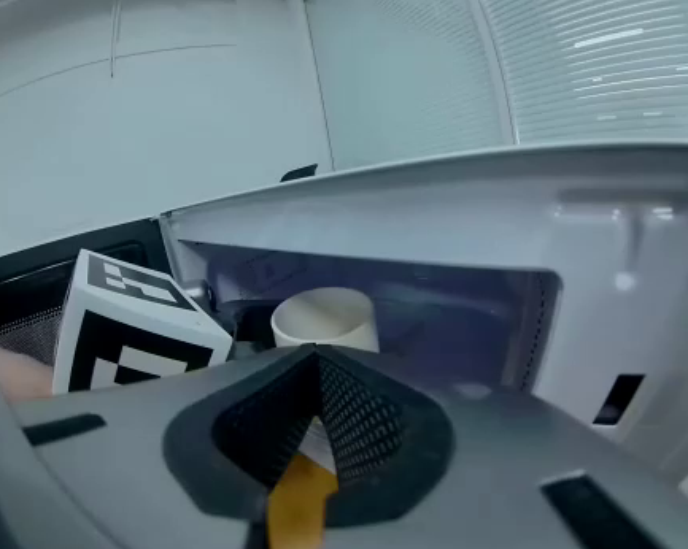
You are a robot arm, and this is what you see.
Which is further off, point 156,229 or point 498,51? point 498,51
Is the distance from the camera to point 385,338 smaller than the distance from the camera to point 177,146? Yes.
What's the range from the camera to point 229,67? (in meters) 1.218
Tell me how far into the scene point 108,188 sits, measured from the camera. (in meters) 1.067
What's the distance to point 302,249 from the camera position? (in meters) 0.107
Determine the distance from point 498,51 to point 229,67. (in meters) 1.719
